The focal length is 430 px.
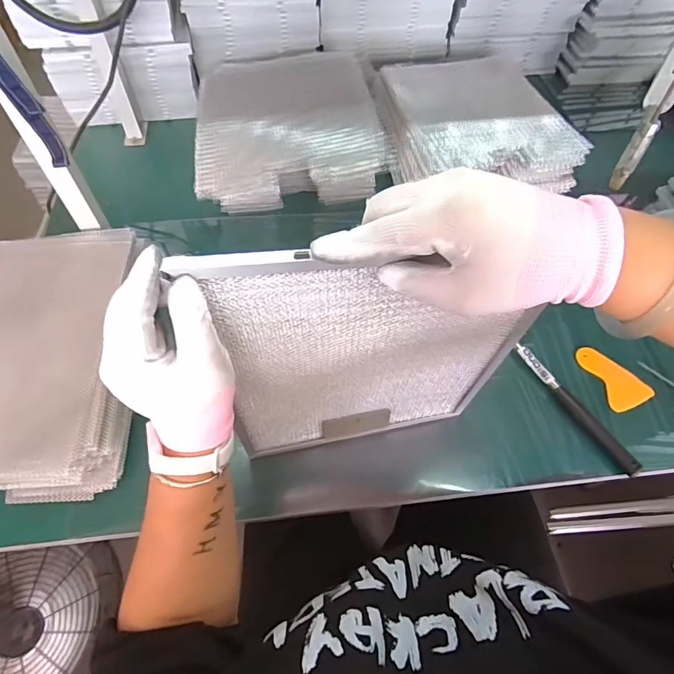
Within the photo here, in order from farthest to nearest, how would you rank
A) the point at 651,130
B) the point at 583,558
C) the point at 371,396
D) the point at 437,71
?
1. the point at 583,558
2. the point at 437,71
3. the point at 371,396
4. the point at 651,130

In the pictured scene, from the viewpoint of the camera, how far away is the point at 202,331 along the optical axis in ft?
0.90

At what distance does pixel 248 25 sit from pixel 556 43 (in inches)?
27.26

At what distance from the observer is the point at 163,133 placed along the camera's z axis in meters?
0.92

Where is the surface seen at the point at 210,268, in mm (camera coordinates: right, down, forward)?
(-79, -43, 270)

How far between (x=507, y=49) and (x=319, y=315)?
1000 millimetres

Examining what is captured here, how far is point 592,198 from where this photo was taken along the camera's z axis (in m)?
0.24

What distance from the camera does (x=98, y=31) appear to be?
2.288 ft

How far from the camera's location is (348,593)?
320mm

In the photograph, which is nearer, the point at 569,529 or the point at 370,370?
the point at 370,370

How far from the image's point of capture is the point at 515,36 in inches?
37.93

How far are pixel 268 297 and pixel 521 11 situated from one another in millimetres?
998

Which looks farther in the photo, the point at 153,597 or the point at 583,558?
the point at 583,558

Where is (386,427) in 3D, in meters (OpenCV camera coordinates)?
(0.065, 0.120, 0.568)

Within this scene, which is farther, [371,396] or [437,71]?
[437,71]

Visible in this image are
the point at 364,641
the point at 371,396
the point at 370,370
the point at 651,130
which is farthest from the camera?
the point at 371,396

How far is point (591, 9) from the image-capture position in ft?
3.01

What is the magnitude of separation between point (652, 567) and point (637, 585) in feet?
0.19

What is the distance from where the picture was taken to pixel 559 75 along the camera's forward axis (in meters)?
1.04

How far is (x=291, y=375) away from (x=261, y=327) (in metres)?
0.08

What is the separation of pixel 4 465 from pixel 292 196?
0.58 m

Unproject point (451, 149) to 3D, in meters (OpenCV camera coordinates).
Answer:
(0.191, -0.313, 0.724)

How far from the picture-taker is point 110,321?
26.6 centimetres
